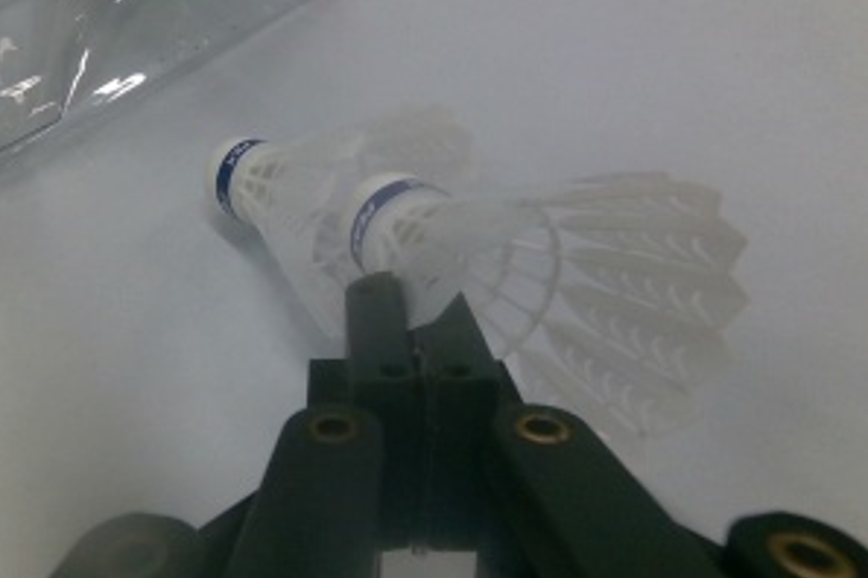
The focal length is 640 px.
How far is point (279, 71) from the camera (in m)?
0.248
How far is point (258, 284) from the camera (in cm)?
19.2
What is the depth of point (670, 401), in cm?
13.8
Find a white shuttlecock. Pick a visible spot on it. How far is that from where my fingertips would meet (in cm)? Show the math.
Where the fingertips would meet: pixel (391, 322), depth: about 11.2 cm
White shuttlecock: pixel (542, 278), depth: about 14.1 cm
Ahead = object depth - fingertip depth = 14.1 - 11.2 = 2.9 cm
Right of the fingertips: about 3.6 cm
Down from the fingertips: about -0.8 cm
Distance = sqrt(ahead^2 + right^2 + down^2) = sqrt(2.9^2 + 3.6^2 + (-0.8)^2) = 4.7 cm
